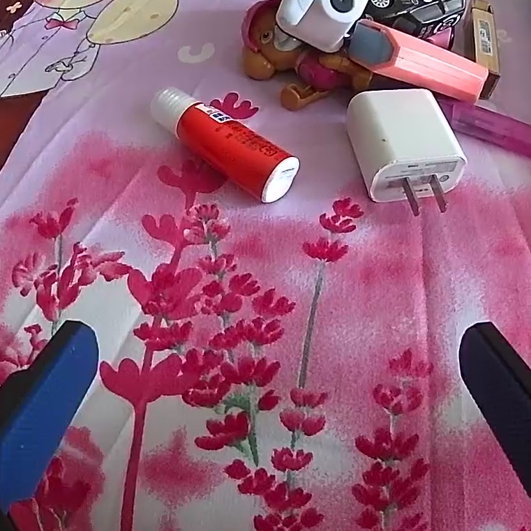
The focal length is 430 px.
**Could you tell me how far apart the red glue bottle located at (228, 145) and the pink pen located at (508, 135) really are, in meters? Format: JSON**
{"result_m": 0.134}

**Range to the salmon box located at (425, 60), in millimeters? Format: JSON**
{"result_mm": 175}

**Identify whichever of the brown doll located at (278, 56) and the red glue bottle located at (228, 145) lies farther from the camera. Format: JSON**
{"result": "brown doll"}

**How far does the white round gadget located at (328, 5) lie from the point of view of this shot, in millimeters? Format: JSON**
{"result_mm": 154}

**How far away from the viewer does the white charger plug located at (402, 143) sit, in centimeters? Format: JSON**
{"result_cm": 16.3}

